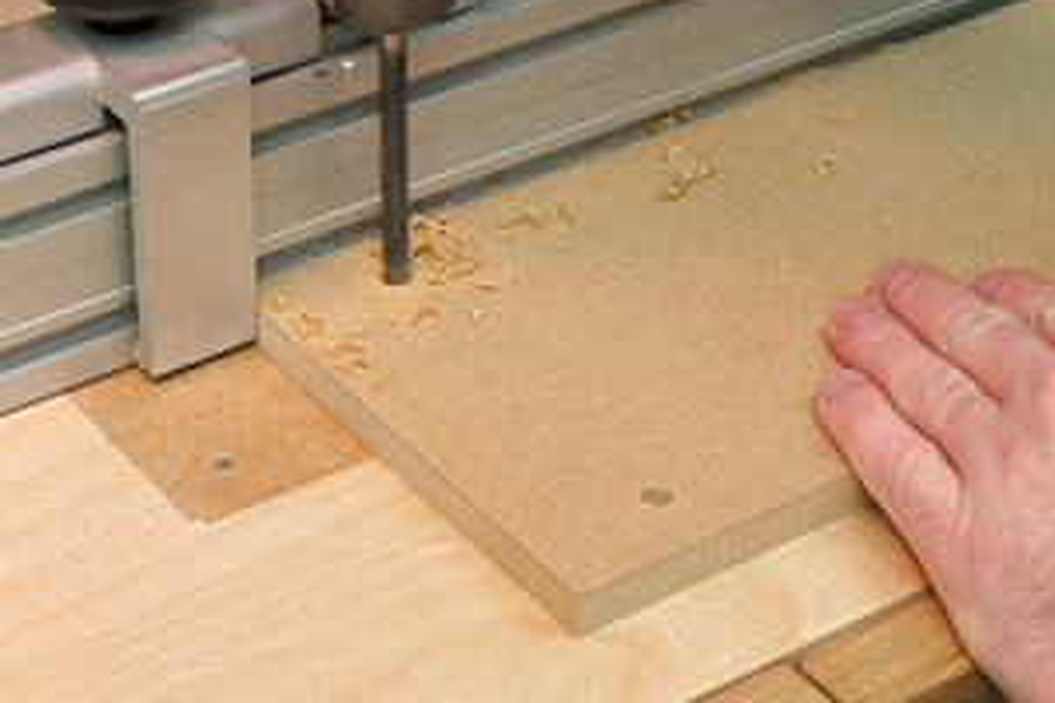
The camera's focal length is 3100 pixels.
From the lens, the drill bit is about 70.2 centimeters away.
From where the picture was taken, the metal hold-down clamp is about 65.9 centimeters away.
